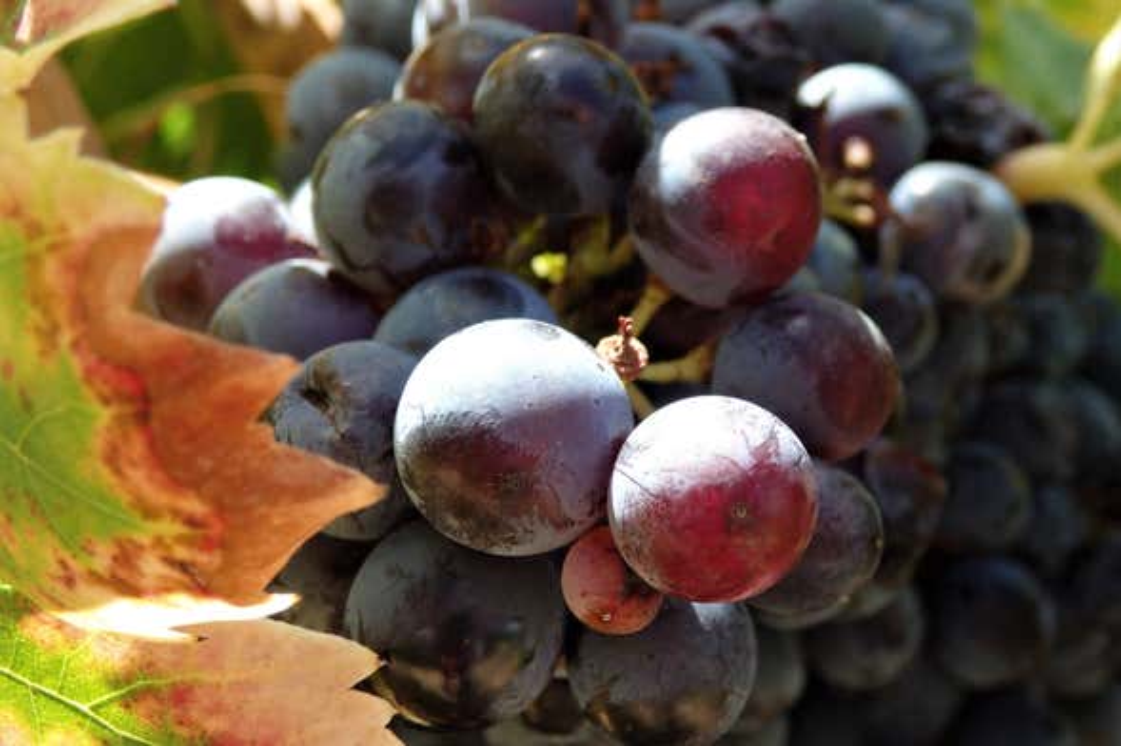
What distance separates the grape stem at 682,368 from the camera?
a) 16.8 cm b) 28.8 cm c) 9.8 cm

a)

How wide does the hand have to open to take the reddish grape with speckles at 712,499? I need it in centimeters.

1.5 cm

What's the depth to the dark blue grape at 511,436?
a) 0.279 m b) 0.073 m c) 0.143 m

c)

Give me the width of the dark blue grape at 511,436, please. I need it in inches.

0.7 in

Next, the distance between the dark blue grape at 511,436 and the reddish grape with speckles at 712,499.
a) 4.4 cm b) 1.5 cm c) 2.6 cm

b)

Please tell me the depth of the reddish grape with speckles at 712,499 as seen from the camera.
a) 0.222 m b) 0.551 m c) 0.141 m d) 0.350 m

c)

